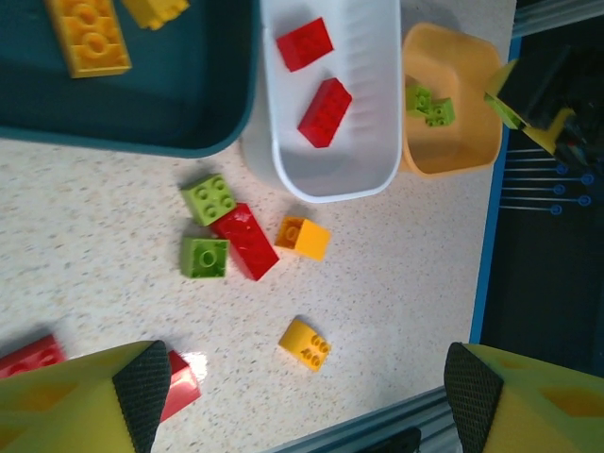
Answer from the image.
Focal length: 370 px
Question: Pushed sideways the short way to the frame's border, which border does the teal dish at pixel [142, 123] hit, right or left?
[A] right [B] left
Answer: B

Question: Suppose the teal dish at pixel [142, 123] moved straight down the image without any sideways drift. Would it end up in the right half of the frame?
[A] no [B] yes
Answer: A

